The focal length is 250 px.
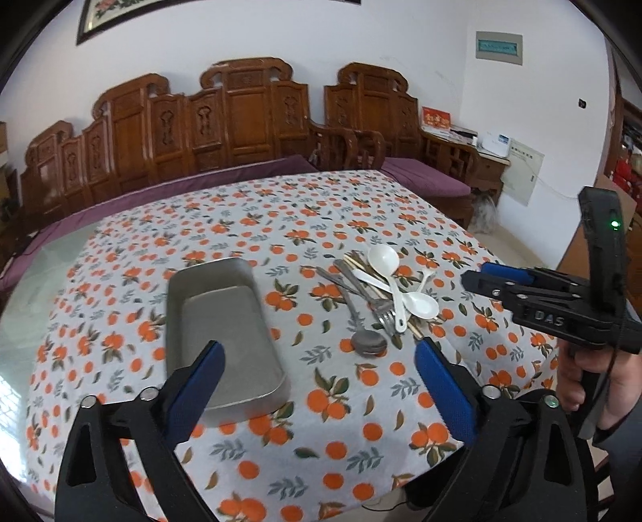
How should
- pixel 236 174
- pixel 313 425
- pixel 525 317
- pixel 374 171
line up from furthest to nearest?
1. pixel 236 174
2. pixel 374 171
3. pixel 313 425
4. pixel 525 317

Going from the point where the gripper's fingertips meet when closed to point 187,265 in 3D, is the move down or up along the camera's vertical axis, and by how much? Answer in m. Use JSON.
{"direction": "up", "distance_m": 0.049}

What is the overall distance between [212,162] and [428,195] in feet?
3.70

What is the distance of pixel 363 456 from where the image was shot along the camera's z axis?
0.19 m

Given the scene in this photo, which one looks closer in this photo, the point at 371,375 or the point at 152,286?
the point at 371,375

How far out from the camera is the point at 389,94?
1.28 m

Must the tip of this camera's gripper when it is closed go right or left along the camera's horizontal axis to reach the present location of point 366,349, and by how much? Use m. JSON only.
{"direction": "right", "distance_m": 0.055}

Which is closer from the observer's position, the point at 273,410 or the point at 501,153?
the point at 273,410

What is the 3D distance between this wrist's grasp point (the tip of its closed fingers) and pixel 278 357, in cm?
16.3

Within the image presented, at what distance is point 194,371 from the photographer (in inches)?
3.42

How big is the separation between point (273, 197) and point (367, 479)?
62.3cm

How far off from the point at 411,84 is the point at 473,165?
2.619 feet

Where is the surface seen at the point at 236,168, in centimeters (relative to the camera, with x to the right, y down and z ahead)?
(-43.8, -54.0, 114.5)

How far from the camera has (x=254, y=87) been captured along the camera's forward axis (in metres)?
1.04

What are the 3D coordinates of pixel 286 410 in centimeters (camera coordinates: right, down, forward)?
(-3.6, 14.6, 23.2)

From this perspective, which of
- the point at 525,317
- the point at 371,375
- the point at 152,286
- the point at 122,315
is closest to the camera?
the point at 525,317

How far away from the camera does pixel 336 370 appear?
27.2 cm

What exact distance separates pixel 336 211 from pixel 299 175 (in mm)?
280

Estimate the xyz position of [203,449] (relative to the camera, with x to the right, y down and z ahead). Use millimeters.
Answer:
(-121, 182, 185)

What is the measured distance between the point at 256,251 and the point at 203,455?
343mm

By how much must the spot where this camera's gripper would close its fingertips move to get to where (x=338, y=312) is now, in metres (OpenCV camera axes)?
(0.025, 0.020, 0.208)

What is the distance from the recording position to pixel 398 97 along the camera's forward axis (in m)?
1.30

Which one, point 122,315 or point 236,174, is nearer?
point 122,315

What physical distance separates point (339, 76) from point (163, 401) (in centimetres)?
166.2

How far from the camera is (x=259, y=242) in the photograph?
0.46 meters

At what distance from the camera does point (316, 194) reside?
2.108 feet

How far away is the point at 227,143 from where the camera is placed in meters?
1.14
